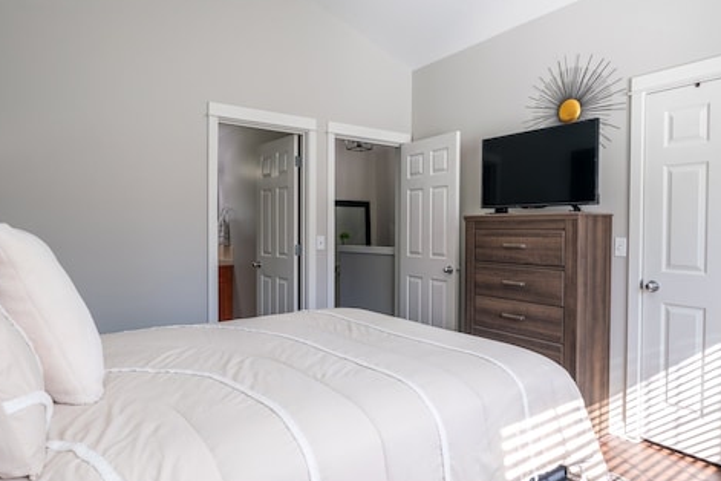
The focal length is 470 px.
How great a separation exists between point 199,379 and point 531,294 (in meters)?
2.14

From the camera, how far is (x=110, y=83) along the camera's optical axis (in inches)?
120

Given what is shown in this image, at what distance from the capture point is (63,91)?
291 cm

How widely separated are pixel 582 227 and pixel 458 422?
182 centimetres

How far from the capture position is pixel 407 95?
14.4 ft

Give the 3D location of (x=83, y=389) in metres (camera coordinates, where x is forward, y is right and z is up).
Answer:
(1.12, -0.65, -0.35)

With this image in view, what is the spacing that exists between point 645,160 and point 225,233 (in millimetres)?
4181

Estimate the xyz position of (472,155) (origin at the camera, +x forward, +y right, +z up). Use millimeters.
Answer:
(3839, 914, 691)

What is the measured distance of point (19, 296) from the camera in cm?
105

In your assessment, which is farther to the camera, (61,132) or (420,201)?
(420,201)

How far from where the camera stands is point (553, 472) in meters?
1.47

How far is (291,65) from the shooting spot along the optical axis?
12.2 feet

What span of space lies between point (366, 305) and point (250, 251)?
4.75ft

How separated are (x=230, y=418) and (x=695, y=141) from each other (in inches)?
109

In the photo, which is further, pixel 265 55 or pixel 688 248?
pixel 265 55

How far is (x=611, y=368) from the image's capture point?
9.55 ft

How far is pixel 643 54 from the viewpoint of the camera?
2766 mm

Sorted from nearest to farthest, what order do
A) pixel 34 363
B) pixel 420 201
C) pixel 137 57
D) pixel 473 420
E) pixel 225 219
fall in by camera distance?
pixel 34 363 < pixel 473 420 < pixel 137 57 < pixel 420 201 < pixel 225 219

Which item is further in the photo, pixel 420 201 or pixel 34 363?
pixel 420 201

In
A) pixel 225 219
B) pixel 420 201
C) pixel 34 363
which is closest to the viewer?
pixel 34 363

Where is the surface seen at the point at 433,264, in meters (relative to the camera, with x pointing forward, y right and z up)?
(3.85, 0.60, -0.20)

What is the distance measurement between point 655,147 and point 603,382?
1.44 meters

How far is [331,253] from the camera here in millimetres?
3952
